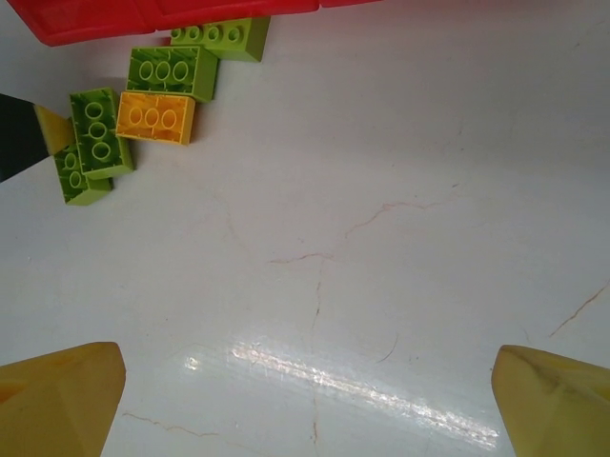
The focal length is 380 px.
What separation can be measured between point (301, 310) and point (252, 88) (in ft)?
0.493

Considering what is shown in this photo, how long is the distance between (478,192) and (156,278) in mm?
231

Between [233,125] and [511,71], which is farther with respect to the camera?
[233,125]

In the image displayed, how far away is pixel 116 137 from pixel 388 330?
0.236 m

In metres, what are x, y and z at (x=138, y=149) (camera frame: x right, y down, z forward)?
(-0.130, -0.063, 0.294)

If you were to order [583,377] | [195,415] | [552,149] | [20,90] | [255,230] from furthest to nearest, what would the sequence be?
[20,90], [195,415], [255,230], [552,149], [583,377]

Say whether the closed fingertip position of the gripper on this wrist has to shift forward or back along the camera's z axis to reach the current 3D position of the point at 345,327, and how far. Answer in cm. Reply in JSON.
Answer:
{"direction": "forward", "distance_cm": 13.0}

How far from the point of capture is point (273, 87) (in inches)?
9.57

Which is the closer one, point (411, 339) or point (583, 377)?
point (583, 377)

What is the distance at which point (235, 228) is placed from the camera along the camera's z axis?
0.256 meters

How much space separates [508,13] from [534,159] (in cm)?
7.5

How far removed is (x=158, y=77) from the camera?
0.256m

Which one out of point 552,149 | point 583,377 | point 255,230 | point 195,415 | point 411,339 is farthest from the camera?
point 195,415

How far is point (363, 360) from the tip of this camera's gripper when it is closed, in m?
0.137

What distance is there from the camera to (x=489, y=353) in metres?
0.191

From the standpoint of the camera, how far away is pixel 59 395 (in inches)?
2.83

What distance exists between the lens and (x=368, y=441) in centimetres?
21.9

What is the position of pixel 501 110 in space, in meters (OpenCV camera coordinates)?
(0.100, -0.060, 0.188)

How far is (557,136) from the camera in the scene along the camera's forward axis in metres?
0.178

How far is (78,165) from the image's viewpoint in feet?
0.935

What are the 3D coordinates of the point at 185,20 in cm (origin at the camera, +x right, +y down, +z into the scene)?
(-7.5, -13.3, 23.6)

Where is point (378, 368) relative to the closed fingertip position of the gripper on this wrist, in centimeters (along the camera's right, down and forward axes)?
(4.2, 4.8, 12.2)

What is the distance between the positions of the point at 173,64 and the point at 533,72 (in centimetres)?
21.9

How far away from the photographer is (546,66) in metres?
0.180

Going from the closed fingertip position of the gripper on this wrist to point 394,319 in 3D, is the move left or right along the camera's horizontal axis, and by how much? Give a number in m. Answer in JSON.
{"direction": "right", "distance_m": 0.050}

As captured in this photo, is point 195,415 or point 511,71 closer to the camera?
point 511,71
